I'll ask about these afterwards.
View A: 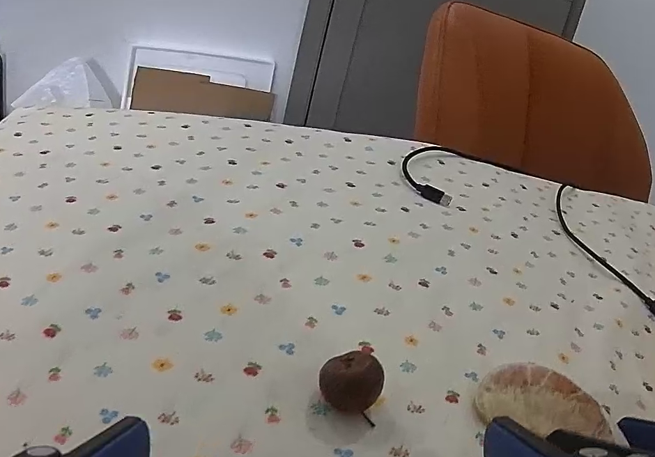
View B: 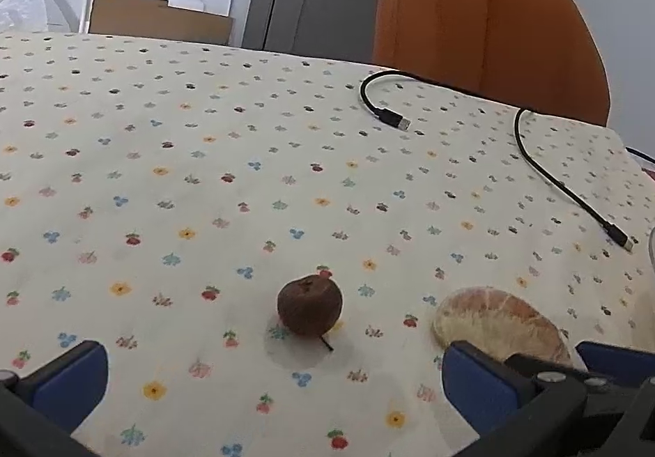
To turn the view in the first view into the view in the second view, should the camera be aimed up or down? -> Down.
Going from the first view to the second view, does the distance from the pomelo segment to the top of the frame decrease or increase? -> Decrease.
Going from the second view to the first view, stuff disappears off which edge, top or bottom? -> Bottom.
